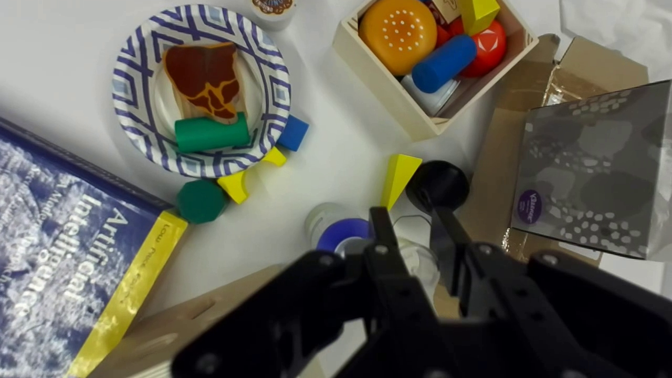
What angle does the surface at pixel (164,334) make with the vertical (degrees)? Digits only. 2
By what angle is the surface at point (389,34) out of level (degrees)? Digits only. 16
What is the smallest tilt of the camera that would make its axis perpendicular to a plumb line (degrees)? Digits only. 81
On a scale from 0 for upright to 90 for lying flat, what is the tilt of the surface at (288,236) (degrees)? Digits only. 90
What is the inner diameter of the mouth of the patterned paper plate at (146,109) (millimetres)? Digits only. 135
